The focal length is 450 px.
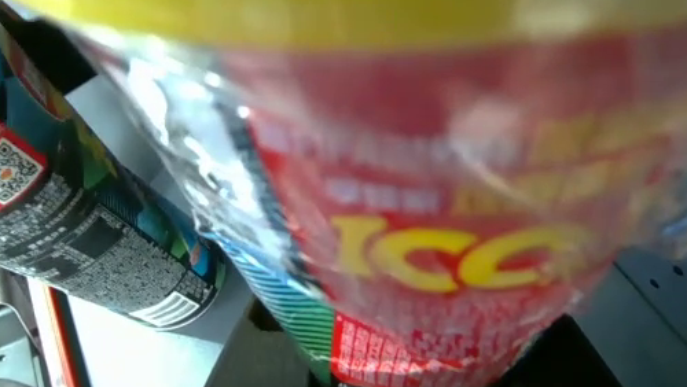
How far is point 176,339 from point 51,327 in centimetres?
8.2

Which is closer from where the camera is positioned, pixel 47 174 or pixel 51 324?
pixel 47 174

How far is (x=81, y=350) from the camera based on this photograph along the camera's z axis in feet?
0.85

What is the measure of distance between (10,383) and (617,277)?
505mm

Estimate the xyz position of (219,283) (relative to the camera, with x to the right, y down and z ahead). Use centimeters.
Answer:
(-7.1, 5.2, 25.7)

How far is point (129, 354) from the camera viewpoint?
25.4 cm

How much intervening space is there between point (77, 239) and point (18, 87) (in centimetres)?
5.4

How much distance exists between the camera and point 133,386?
0.24 meters

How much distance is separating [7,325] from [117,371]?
0.872 feet

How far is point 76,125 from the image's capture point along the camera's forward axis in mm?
150

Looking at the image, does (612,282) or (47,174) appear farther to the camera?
(612,282)

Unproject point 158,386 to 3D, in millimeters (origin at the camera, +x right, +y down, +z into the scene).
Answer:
(-102, 106, 244)

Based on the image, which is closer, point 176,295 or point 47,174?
point 47,174

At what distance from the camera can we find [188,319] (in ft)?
0.82

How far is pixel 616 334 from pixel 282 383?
22.5 centimetres

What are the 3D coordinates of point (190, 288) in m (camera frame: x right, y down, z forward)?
(-0.078, 0.049, 0.230)

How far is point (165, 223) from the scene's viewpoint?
19.7 centimetres

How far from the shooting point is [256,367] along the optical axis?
0.263 ft

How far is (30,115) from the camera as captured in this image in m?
0.13

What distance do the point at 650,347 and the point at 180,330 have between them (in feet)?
0.84

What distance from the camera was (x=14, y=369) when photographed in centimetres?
41.9
